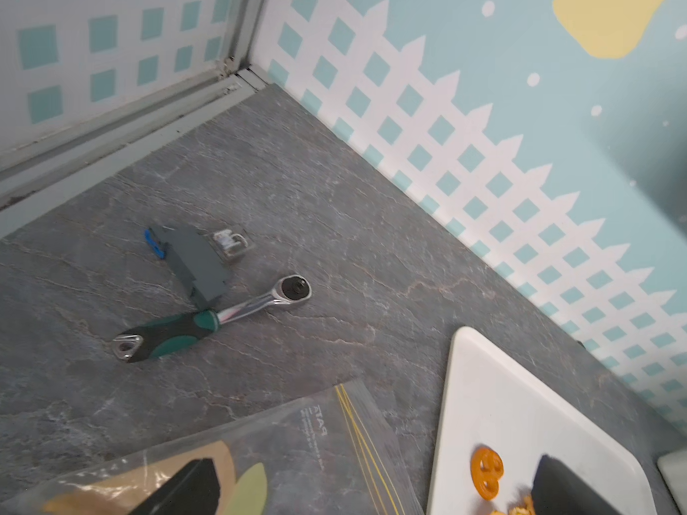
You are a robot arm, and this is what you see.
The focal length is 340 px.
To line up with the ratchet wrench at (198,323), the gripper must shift left.
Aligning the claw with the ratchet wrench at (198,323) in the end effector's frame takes 0.123 m left and 0.040 m down.
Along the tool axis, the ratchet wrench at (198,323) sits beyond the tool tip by 0.141 m.
